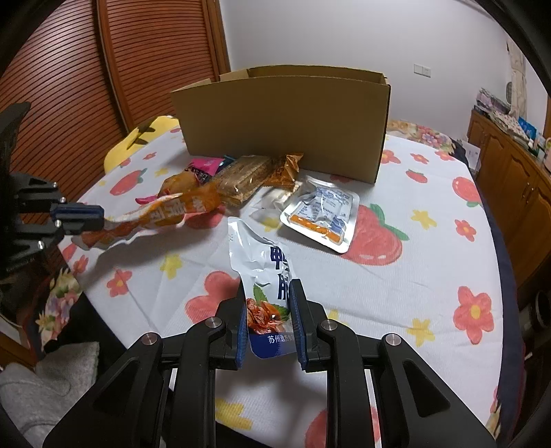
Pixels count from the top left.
### Which is farther out, point (262, 97) or the white-and-blue pouch seen at (265, 265)?
Point (262, 97).

### Which is farther out, the silver tray pack seen at (322, 214) or point (328, 162)?
Point (328, 162).

### Which is farther out, the crinkled gold-orange wrapper seen at (286, 169) or point (146, 309)?
The crinkled gold-orange wrapper seen at (286, 169).

### Which is farther out, the open cardboard box seen at (282, 121) or point (354, 84)?
The open cardboard box seen at (282, 121).

### Which is farther out, point (394, 75) or point (131, 172)?
Point (394, 75).

### What distance is point (286, 136) from the camera at?
Approx. 0.24 m.

